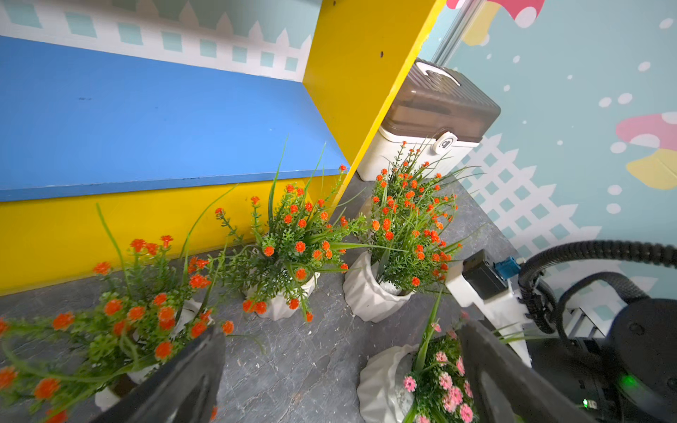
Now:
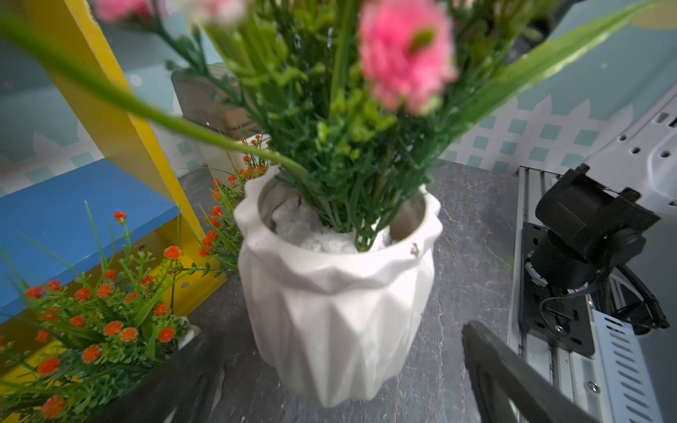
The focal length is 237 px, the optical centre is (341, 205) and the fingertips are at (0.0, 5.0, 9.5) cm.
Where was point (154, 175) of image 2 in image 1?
[352, 141]
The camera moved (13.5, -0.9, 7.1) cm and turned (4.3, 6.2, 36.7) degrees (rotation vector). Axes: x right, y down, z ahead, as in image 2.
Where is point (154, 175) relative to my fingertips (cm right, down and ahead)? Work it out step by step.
Same point in image 1: (352, 141)
Lens distortion: small
Corrected for the turn = (352, 141) rotated by (-4.3, -6.2, -36.7) degrees = (293, 172)
Shift in x = 293 - 154 = 139 px
Pixels from centre = 293 - 341 = -48 px
Depth = (focal length × move right - pixels from centre × move ahead) / shift = (237 × 13.5 - (-48) × 7.1) / 139 = (3199.5 - (-340.8)) / 139 = 3540.3 / 139 = 25.5 cm
Right of the camera ≈ -20.2 cm
Down from the camera ≈ -3.0 cm
Offset = (right, down, depth) - fingertips = (-20.2, -3.0, 25.5) - (0.0, 5.0, 9.5) = (-20.2, -8.0, 16.0) cm
Is that point where the fingertips would close? no
